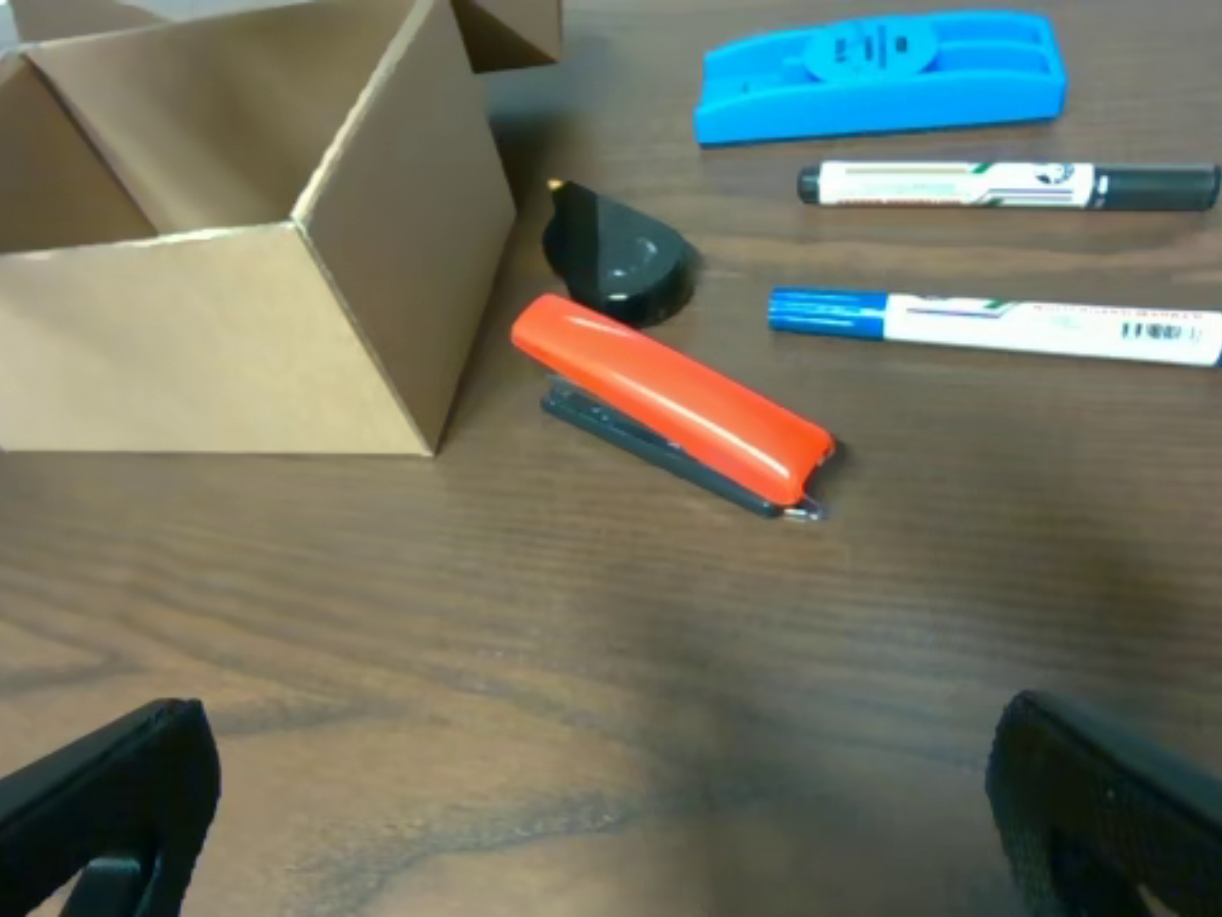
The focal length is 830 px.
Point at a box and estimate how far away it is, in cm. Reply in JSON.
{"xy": [161, 255], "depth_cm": 22.0}
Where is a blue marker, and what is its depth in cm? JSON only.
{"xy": [1157, 334], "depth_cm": 23.8}
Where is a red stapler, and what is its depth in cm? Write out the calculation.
Location: (637, 393)
Edge pixels: (512, 333), (808, 476)
Size in the image = √((808 - 512)² + (476 - 333)²) = 329 px
Real size ≈ 10.0 cm
Distance from the camera = focal length × real size / size in the image = 830 × 10.0 / 329 = 25.2 cm
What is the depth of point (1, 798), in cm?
6.7
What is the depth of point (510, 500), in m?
0.266
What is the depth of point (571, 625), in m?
0.235
